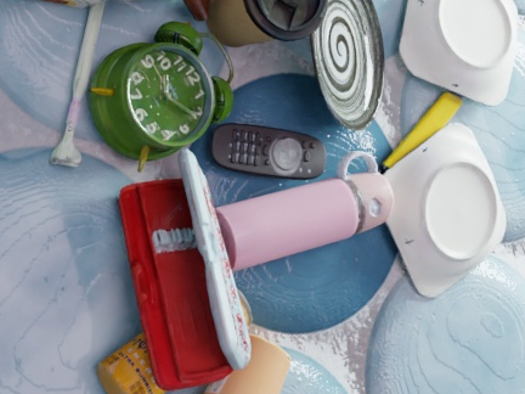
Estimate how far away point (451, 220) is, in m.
1.237
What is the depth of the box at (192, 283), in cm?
101.3
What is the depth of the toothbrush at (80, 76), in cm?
107.2
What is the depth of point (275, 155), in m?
1.145
